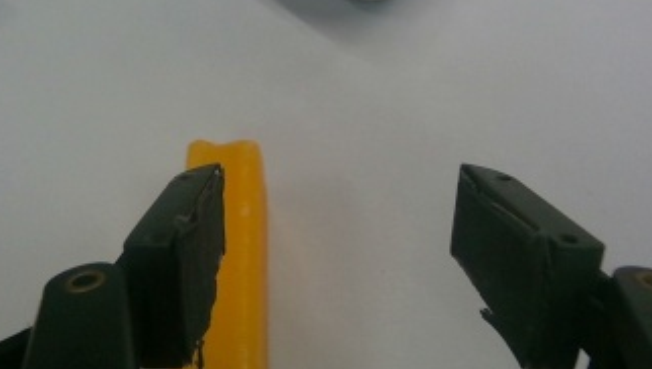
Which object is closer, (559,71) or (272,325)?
(272,325)

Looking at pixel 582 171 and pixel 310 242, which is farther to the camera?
pixel 582 171

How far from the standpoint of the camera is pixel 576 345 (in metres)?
0.07

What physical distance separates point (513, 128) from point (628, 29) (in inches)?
4.61

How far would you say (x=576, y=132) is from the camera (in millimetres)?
258

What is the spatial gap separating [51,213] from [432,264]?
0.20 m

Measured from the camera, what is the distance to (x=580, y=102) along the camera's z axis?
0.27 metres

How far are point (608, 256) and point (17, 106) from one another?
33.7cm

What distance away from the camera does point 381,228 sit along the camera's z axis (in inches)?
9.07

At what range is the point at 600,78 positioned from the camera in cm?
27.5

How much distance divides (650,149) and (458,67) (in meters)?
0.12

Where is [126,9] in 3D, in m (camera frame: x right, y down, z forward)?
(-0.133, -0.117, 0.282)

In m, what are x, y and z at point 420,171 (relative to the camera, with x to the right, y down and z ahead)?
(0.051, -0.007, 0.244)

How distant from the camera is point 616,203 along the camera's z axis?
24.2cm

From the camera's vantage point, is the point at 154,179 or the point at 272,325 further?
the point at 154,179

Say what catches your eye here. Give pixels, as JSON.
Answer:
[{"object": "bar", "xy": [225, 272]}]

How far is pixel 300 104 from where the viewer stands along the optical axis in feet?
0.85

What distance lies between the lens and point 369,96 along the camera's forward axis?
262mm
